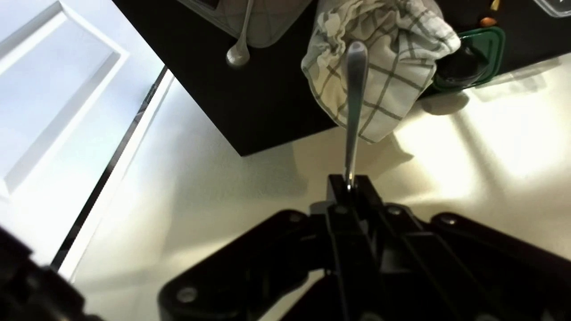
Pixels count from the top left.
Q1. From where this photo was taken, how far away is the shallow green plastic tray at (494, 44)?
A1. 0.441 m from the camera.

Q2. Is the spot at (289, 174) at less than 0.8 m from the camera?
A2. yep

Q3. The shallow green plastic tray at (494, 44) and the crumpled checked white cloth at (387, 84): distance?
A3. roughly 0.206 m

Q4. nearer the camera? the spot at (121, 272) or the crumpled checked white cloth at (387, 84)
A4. It looks like the crumpled checked white cloth at (387, 84) is nearer.

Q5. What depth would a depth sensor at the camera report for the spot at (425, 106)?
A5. Roughly 0.509 m from the viewpoint.

